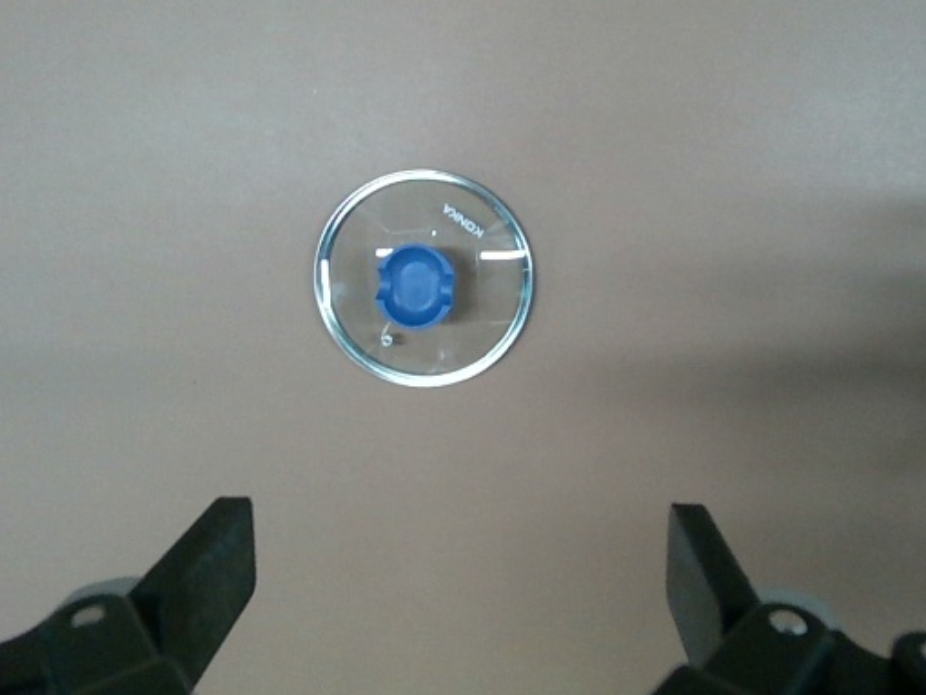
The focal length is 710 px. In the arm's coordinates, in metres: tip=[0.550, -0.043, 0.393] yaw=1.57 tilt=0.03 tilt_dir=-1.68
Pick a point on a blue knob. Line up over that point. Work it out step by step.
Blue knob: pixel (414, 296)
Spot straight below the gripper: (510, 314)
Offset right in the image ≈ -0.068 m
Offset up in the image ≈ 0.020 m
Image right, in the arm's axes = (cos(yaw), sin(yaw)) = (cos(1.57), sin(1.57)) = (0.001, 1.000)
Image up, in the arm's axes = (-sin(yaw), cos(yaw)) = (-1.000, 0.001)
Move = offset right * image right + offset up * image up = -0.068 * (0.001, 1.000) + 0.020 * (-1.000, 0.001) = (-0.020, -0.068) m
Target = tip + move = (0.550, -0.043) + (-0.020, -0.068) = (0.530, -0.111) m
Distance to move = sqrt((-0.020)^2 + (-0.068)^2) = 0.071 m
Lined up to begin with (within 0.02 m)? 0.071 >= 0.02, so no
